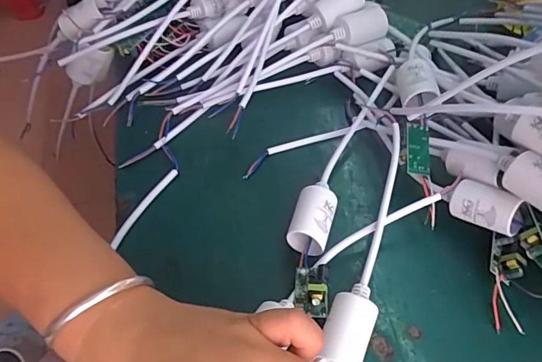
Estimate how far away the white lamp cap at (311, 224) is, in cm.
32.5
